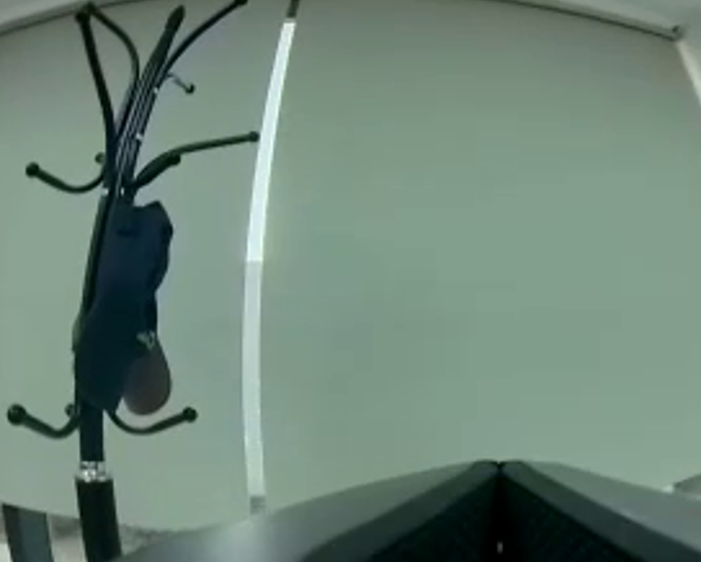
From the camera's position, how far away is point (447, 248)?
1.01m

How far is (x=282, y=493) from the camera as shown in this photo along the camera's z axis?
2.970 ft

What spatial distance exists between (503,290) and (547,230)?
23.2 cm

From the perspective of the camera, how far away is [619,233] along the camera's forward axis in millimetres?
980

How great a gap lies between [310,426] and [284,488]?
0.16 metres

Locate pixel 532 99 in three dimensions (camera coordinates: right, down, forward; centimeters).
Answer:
(57.7, -62.4, 112.8)

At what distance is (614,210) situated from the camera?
1002mm

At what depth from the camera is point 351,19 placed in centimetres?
126.6

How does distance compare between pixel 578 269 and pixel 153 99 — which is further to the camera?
pixel 578 269

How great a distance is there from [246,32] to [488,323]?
1.28m

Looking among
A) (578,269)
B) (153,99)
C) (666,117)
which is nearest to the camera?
(153,99)

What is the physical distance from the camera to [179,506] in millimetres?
921

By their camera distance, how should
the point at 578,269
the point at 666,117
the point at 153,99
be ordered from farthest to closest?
the point at 666,117 → the point at 578,269 → the point at 153,99

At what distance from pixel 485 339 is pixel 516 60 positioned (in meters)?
1.00

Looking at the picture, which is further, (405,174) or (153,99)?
(405,174)

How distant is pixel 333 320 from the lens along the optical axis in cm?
99.6

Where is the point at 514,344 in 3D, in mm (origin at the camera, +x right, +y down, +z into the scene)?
(411, 169, 933)

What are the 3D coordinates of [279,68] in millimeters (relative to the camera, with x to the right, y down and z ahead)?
(-263, -682, 1226)

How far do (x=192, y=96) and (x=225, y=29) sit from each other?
0.31 meters

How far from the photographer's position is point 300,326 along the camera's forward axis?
3.284 feet

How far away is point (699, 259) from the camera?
930mm

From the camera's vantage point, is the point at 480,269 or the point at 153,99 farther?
the point at 480,269

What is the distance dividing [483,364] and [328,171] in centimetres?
67.5
